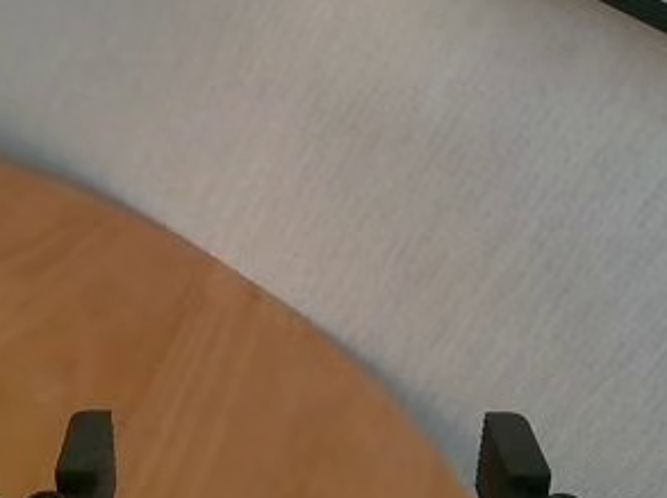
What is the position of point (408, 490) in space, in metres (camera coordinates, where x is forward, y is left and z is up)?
(0.455, -0.036, -0.118)

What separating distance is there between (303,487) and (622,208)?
0.209 meters

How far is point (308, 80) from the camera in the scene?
50.1cm

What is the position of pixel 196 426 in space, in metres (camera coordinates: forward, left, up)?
(0.427, 0.065, -0.084)

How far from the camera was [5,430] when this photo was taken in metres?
0.371

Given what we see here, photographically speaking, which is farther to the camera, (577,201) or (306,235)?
(306,235)

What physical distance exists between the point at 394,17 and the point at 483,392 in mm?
215

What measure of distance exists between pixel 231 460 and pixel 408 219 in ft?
0.559

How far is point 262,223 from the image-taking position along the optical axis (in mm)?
541

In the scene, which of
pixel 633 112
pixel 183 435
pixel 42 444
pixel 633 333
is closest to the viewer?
pixel 42 444

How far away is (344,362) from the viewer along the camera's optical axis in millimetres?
526

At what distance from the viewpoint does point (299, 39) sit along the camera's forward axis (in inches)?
19.51

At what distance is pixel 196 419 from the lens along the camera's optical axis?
43.0 centimetres

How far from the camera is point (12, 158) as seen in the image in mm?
594

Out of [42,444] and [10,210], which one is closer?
[42,444]

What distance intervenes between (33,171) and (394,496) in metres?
0.323

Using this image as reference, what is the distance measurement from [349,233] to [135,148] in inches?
5.83

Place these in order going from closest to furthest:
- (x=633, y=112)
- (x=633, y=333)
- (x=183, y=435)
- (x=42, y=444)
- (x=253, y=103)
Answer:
(x=42, y=444), (x=183, y=435), (x=633, y=112), (x=633, y=333), (x=253, y=103)

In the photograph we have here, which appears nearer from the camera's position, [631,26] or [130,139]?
[631,26]

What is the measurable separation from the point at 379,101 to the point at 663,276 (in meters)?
0.169

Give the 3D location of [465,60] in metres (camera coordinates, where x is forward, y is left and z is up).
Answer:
(0.467, -0.067, 0.097)

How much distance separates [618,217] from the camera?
0.466m

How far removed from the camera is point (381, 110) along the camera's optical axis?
0.492 meters
